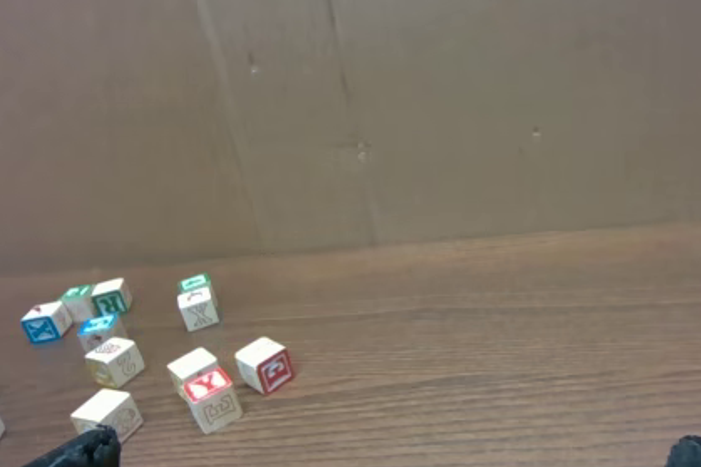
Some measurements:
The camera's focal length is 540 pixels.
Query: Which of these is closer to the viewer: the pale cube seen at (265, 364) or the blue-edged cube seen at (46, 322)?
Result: The pale cube
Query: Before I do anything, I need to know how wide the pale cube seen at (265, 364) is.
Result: Roughly 3.7 centimetres
